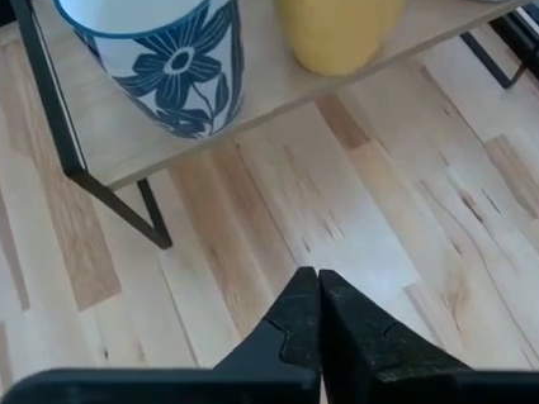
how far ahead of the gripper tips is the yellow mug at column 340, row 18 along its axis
The gripper's remaining advance to be level with the yellow mug at column 340, row 18 is 16.2 centimetres.
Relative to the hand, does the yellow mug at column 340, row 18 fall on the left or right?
With respect to the fingers, the yellow mug at column 340, row 18 is located on the right.
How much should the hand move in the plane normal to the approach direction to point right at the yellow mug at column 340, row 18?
The sideways and vertical offset from the gripper's axis to the yellow mug at column 340, row 18 is 2.3 centimetres to the right and 7.9 centimetres up.
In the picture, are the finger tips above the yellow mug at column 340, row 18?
No.
